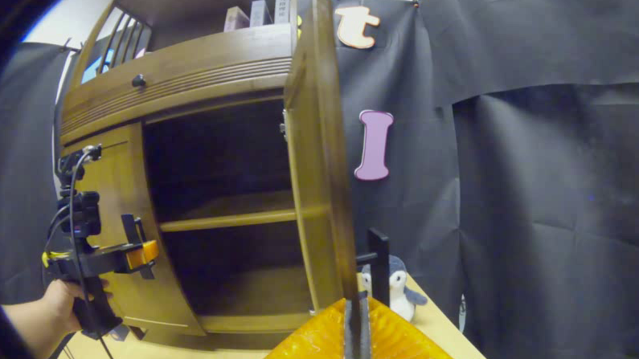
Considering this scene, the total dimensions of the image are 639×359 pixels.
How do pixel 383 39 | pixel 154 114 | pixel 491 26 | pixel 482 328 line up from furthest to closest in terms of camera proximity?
pixel 383 39 → pixel 482 328 → pixel 491 26 → pixel 154 114

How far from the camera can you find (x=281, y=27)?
36.5cm

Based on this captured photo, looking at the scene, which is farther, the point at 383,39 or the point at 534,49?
the point at 383,39

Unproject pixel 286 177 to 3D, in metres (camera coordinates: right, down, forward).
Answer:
(-0.088, -0.006, 0.678)

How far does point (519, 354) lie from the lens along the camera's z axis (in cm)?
43.9

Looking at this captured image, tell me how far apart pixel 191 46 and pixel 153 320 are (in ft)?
2.097

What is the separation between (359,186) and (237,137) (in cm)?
52.4

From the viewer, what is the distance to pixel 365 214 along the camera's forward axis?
0.999 meters

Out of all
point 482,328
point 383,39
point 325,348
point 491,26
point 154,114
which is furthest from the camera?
point 383,39

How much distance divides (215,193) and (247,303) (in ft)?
1.120

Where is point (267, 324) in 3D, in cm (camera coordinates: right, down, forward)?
(-13.8, 38.6, 51.3)

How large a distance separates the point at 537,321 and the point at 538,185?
0.452m

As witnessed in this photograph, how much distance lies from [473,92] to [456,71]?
13.3 cm

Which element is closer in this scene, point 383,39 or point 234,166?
point 234,166

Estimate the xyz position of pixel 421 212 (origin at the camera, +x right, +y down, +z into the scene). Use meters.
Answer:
(0.415, 0.150, 0.980)

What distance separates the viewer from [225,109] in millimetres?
418

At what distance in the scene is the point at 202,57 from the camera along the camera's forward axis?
1.183ft

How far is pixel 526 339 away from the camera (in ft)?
1.431

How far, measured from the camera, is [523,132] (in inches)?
19.15

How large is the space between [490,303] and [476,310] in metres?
0.132

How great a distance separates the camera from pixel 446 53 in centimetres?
74.9

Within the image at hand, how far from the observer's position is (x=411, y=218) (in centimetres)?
98.9

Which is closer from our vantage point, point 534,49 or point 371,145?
point 534,49
